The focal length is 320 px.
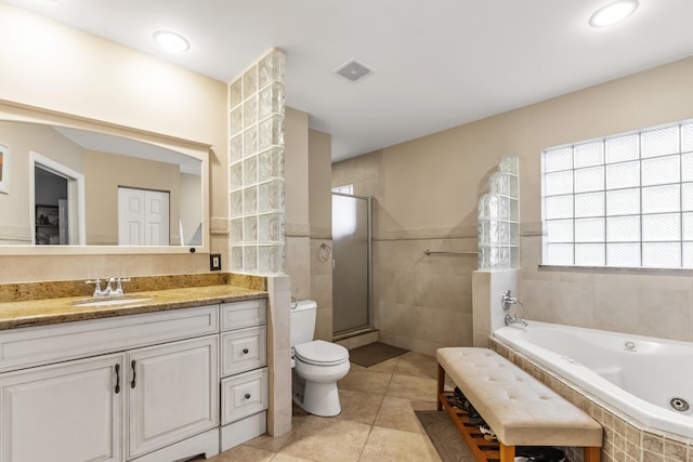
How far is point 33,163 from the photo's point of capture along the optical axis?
5.77 ft

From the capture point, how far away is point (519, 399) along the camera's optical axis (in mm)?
1526

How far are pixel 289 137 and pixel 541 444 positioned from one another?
2.63 m

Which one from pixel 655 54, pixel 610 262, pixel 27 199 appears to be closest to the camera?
pixel 27 199

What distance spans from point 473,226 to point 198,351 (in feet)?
8.40

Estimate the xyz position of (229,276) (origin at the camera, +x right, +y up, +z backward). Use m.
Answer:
(-0.85, -0.33, -2.33)

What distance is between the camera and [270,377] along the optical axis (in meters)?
1.99

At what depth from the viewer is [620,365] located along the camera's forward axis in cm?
210

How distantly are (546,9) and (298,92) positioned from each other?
170 cm

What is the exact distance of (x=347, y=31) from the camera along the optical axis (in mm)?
1886

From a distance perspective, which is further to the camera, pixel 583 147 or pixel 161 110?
pixel 583 147

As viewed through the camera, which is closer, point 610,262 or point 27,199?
point 27,199

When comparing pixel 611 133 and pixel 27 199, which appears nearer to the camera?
pixel 27 199

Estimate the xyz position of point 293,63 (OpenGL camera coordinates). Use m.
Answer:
(-0.36, 1.15, -2.20)

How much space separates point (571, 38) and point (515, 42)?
315mm

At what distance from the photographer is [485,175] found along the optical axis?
3.06 meters

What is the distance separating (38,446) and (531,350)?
8.27 ft

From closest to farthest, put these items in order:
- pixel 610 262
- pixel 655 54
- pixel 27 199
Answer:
pixel 27 199
pixel 655 54
pixel 610 262

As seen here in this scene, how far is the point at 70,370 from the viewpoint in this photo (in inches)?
54.7

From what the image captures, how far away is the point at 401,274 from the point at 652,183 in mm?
2281

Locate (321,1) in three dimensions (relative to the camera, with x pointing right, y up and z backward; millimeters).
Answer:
(-131, 1183, -1654)

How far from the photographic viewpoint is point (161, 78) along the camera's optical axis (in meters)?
2.16

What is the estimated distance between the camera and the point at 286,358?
2.03 meters
